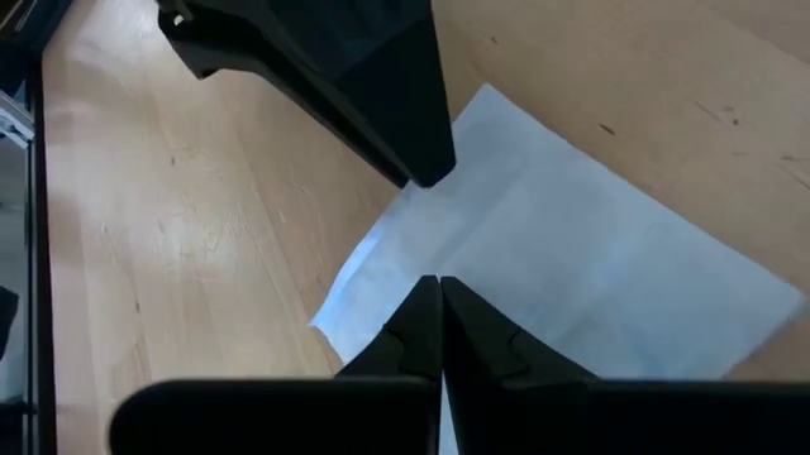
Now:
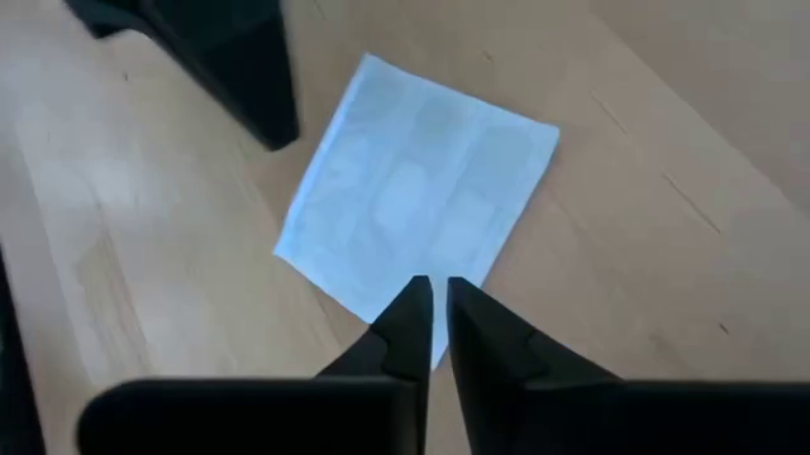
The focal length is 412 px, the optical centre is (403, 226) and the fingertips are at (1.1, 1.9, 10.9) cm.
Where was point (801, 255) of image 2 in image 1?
out of view
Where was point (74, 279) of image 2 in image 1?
[108, 388]
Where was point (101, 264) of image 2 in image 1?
[133, 368]
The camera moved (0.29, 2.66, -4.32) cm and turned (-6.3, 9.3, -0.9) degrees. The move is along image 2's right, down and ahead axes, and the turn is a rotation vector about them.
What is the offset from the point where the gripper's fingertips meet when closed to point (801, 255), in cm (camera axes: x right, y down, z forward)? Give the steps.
Same point in image 1: out of view, so can't triangulate
Estimated depth ≈ 10.7 cm
Right of the camera ≈ 10.5 cm
Down from the camera ≈ 0.8 cm
From the fingertips = (right, down, depth) - fingertips = (10.5, 0.8, 10.7) - (1.1, 1.9, 10.9) = (9.4, -1.1, -0.2) cm
Between the fingers? no
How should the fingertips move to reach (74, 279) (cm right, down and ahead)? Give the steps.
Same point in image 1: (108, 388)
Lens distortion: small
Corrected for the turn = (108, 388) rotated by (6.3, -9.3, 0.9) degrees = (5, 351)
Parallax in y = 351 - 279 = 72 px
Pixels from centre = 351 - 226 = 125 px
Depth = (focal length * move down - pixels from centre * move ahead) / parallax = (412 * 2.66 - 125 * (-4.32)) / 72 = (1095.92 - (-540)) / 72 = 1635.92 / 72 = 22.7 cm
Right of the camera ≈ -18.3 cm
Down from the camera ≈ 3.0 cm
From the fingertips = (right, down, depth) - fingertips = (-18.3, 3.0, 22.7) - (1.1, 1.9, 10.9) = (-19.4, 1.1, 11.8) cm
Between the fingers? no
